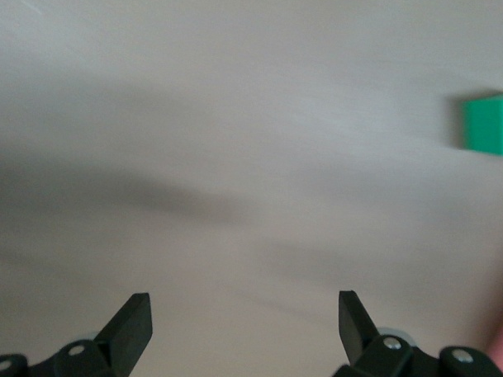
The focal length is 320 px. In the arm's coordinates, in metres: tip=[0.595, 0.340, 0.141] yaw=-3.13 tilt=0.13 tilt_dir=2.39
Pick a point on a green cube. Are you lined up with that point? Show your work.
Green cube: pixel (496, 120)
Going straight down, the gripper lands at: (238, 214)
Offset right in the picture ≈ 0.217 m
Offset up in the picture ≈ 0.084 m
Picture right, in the arm's axes = (cos(yaw), sin(yaw)) = (cos(-3.13), sin(-3.13)) = (-1.000, -0.012)
Picture up, in the arm's axes = (-sin(yaw), cos(yaw)) = (0.012, -1.000)
Move = offset right × picture right + offset up × picture up = 0.217 × (-1.000, -0.012) + 0.084 × (0.012, -1.000) = (-0.216, -0.087) m
New position = tip + move = (0.595, 0.340) + (-0.216, -0.087) = (0.379, 0.253) m
Length of the move = √((-0.216)² + (-0.087)²) = 0.233 m
Lined up (within 0.02 m)? 0.233 ≥ 0.02, so no
